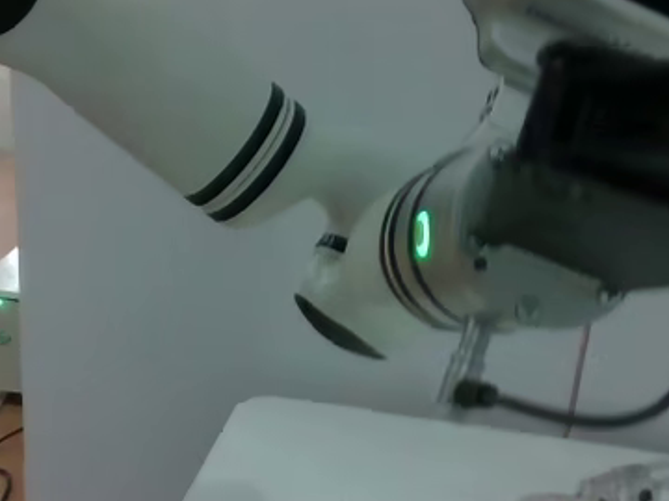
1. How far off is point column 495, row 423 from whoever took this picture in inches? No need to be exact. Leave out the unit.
31
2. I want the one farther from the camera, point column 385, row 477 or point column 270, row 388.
point column 270, row 388
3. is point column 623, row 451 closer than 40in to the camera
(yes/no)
yes
